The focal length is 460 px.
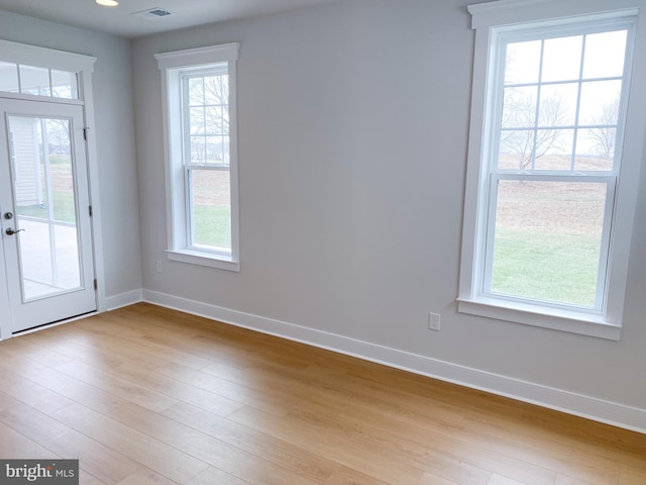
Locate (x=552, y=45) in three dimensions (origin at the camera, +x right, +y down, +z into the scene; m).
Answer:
(1.38, -1.18, 2.74)

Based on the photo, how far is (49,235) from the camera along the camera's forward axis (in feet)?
13.4

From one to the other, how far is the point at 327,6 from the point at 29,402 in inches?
131

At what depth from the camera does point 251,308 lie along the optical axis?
418cm

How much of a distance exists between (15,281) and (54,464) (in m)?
2.17

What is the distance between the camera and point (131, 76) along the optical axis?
4.60 metres

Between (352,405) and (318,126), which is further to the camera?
(318,126)

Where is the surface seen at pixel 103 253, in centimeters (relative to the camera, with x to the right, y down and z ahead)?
(-219, 11, 455)

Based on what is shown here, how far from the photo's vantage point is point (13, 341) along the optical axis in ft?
12.5

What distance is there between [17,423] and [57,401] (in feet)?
0.89

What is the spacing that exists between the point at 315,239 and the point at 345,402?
51.9 inches

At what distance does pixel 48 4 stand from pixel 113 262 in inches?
92.4

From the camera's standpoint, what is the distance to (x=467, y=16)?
2859 millimetres

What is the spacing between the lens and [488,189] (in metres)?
3.01

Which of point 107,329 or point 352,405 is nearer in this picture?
point 352,405

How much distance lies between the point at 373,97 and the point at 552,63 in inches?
44.9

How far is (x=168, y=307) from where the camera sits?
475 centimetres

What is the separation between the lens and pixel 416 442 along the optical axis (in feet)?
8.20

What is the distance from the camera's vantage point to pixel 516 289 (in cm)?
301

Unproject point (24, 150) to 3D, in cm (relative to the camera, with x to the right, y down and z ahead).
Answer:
(-248, -77, 381)

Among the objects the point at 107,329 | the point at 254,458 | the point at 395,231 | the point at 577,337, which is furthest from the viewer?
the point at 107,329

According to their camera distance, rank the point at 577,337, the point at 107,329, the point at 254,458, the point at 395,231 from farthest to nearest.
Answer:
1. the point at 107,329
2. the point at 395,231
3. the point at 577,337
4. the point at 254,458

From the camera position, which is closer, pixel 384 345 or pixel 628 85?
pixel 628 85
